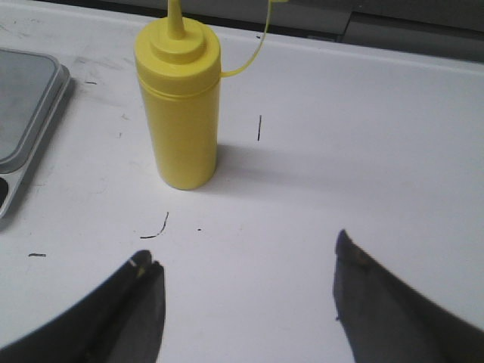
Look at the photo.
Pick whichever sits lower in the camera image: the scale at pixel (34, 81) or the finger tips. The finger tips are lower in the camera image.
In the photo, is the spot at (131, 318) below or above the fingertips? The spot at (131, 318) appears below the fingertips in the photo.
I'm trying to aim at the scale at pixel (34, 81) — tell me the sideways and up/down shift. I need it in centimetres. 22.0 cm left and 2.3 cm up in the gripper's frame.
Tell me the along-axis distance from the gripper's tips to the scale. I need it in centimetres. 30.2 cm more.
